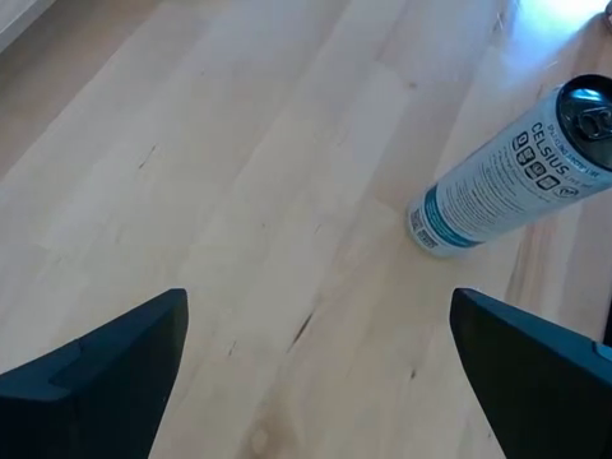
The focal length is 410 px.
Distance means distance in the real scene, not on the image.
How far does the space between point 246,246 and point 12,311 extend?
0.159 m

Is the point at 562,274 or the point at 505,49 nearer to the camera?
the point at 562,274

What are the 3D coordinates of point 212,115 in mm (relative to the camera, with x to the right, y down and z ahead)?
(-76, -92, 328)

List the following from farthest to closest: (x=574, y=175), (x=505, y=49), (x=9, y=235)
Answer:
(x=505, y=49), (x=9, y=235), (x=574, y=175)

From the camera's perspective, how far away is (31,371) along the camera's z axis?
0.195 feet

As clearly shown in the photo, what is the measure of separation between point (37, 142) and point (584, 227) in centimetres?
46.4

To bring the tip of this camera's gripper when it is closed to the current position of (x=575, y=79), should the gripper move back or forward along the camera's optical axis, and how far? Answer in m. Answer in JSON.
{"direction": "forward", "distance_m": 0.104}

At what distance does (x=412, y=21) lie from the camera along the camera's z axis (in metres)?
0.418

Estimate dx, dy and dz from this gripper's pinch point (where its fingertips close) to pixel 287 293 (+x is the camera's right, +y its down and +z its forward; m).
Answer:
(-0.016, 0.026, 0.190)

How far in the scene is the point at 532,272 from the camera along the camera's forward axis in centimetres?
36.1

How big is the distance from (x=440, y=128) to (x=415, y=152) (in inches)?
1.56

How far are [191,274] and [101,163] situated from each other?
0.349 feet

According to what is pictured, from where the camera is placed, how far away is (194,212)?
30.0 centimetres

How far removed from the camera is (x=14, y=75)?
29.6cm

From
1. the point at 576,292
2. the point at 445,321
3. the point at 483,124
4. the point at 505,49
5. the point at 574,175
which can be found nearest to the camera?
the point at 574,175

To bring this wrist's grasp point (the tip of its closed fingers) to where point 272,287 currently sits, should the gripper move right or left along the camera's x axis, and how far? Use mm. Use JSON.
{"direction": "left", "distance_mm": 27}

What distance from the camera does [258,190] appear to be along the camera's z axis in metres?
0.318

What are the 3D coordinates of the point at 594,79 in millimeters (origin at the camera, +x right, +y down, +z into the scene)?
(143, -75, 216)

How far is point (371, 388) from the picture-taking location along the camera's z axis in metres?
0.295

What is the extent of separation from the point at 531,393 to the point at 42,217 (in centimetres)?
29.7

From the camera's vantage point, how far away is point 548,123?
20.8 cm

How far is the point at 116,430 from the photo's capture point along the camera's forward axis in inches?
2.68

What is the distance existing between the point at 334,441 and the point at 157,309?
23.4 cm

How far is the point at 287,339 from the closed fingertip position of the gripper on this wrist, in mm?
190

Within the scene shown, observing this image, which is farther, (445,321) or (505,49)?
(505,49)

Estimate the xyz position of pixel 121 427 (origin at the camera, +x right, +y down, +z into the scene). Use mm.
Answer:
(-32, 35, 70)
